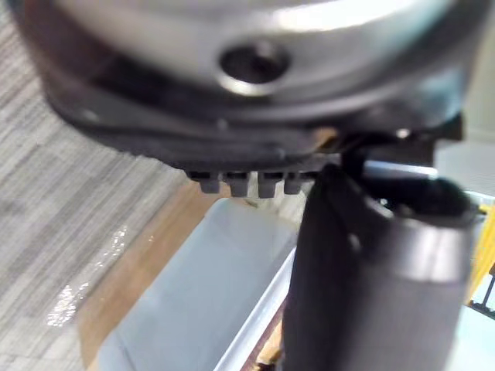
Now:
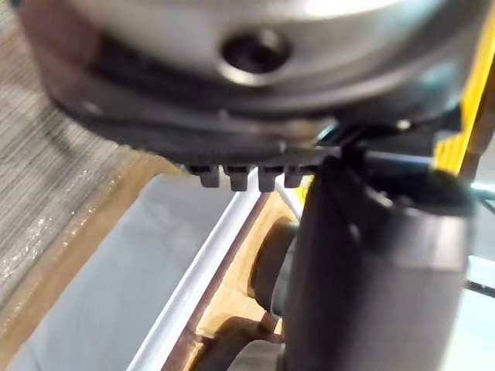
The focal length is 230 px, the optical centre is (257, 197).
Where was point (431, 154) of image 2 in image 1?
on the gripper
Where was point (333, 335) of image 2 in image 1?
on the gripper
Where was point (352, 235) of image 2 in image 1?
on the gripper
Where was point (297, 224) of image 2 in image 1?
hidden
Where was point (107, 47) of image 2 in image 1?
on the gripper
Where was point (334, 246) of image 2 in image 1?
on the gripper
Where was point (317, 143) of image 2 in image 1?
on the gripper
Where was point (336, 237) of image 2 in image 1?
on the gripper
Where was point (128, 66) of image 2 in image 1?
on the gripper
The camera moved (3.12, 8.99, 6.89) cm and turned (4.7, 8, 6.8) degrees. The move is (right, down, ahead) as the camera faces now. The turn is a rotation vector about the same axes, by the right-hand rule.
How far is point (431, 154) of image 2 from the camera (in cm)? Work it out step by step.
Same point in image 1: it moves with the camera, so can't triangulate
Depth ≈ 4.8 cm
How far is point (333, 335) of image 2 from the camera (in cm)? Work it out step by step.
Same point in image 1: it moves with the camera, so can't triangulate
Depth ≈ 5.0 cm
